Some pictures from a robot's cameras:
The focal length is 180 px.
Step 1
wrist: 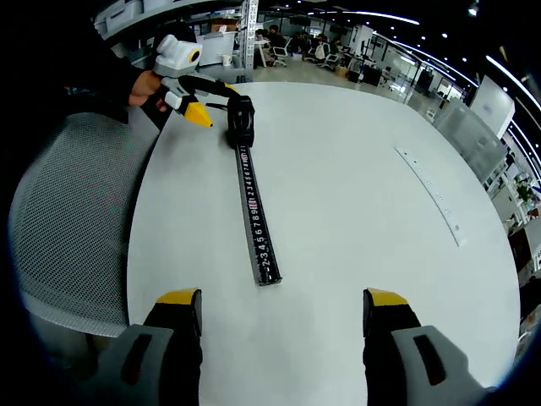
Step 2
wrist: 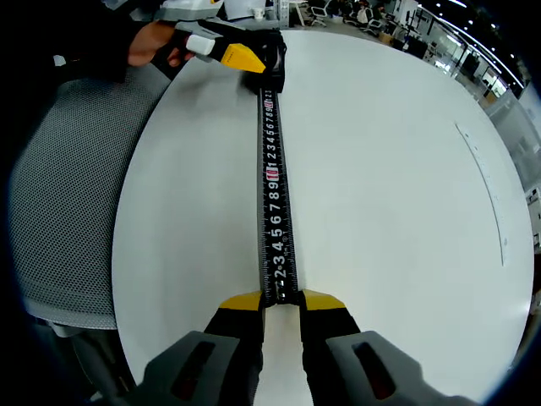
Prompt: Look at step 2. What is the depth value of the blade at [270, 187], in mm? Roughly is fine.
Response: The blade at [270, 187] has a depth from the camera of 140 mm.

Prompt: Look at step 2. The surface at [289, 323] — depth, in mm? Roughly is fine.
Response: Measured from the camera, the surface at [289, 323] is 119 mm away.

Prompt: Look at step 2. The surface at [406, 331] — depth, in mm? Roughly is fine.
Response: Measured from the camera, the surface at [406, 331] is 106 mm away.

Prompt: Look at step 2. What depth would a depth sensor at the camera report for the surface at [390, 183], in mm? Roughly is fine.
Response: The surface at [390, 183] has a depth from the camera of 157 mm.

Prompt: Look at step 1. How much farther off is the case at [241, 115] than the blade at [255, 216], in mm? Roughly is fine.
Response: Along the optical axis, the case at [241, 115] is offset behind the blade at [255, 216] by 46 mm.

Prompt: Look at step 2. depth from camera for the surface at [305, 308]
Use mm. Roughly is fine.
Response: The camera is separated from the surface at [305, 308] by 85 mm.

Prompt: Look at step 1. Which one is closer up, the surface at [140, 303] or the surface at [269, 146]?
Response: In the comparison between the surface at [140, 303] and the surface at [269, 146], the closer to the camera is the surface at [140, 303].

